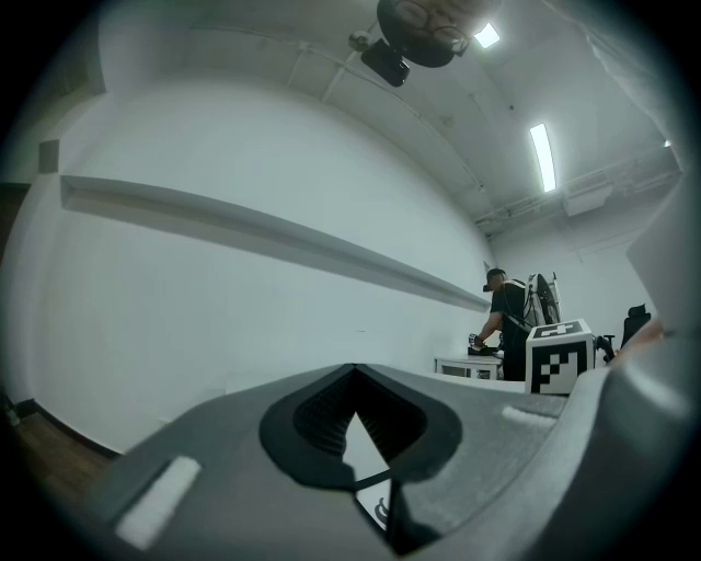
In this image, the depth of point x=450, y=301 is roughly 1.65 metres.
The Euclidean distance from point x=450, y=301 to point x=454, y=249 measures 0.60 metres.
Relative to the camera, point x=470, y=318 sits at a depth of 1.92 metres.
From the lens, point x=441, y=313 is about 1.52 metres away.
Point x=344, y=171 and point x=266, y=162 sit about 0.50 metres from each other.
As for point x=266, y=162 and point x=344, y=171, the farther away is point x=344, y=171.
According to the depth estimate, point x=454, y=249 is 1.71 metres from the camera.
